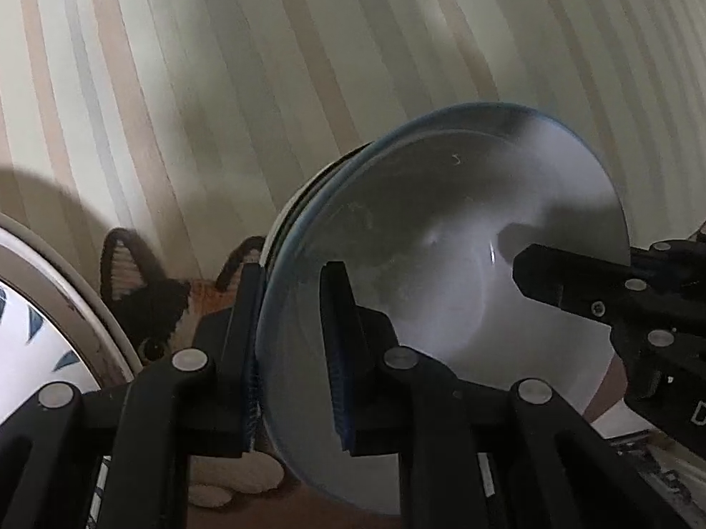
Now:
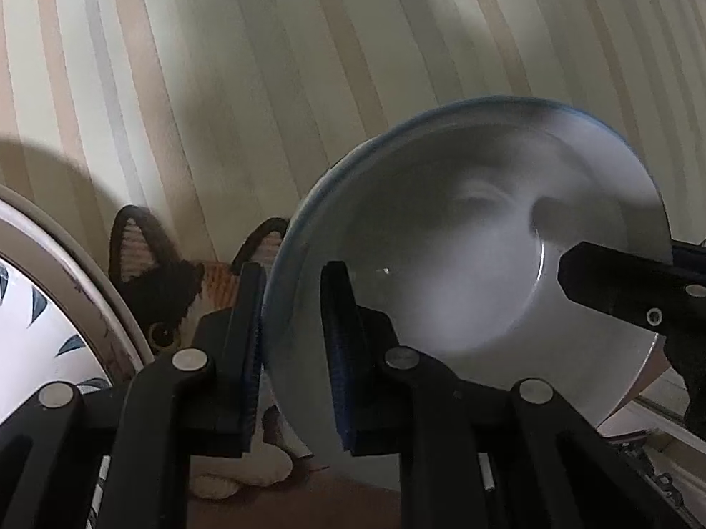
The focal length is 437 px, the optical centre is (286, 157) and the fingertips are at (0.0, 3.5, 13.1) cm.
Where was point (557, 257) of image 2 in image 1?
[511, 259]
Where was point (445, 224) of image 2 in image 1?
[420, 232]
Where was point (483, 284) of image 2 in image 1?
[459, 290]
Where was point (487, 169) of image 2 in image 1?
[459, 177]
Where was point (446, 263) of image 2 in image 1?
[422, 270]
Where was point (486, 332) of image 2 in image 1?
[465, 337]
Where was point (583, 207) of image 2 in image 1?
[546, 211]
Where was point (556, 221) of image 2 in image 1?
[522, 226]
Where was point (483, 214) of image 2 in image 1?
[455, 222]
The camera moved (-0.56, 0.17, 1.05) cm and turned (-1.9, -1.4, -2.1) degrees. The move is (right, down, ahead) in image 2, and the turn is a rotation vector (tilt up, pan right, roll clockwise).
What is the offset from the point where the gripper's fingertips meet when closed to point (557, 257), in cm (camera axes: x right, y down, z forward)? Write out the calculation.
Same point in image 1: (511, 259)
Lens distortion: too large to triangulate
Depth by eye ~ 12.9 cm
Right of the camera ~ 9.5 cm
Down from the camera ~ 3.5 cm
Offset = (right, down, depth) - fingertips = (9.5, 3.5, 12.9) - (0.0, 3.5, 13.1) = (9.5, 0.0, -0.2) cm
Between the fingers? no
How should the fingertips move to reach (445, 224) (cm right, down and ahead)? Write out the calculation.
Same point in image 1: (420, 232)
Lens distortion: too large to triangulate
Depth by eye ~ 13.6 cm
Right of the camera ~ 5.2 cm
Down from the camera ~ 2.2 cm
Offset = (right, down, depth) - fingertips = (5.2, 2.2, 13.6) - (0.0, 3.5, 13.1) = (5.2, -1.3, 0.5) cm
Between the fingers? no
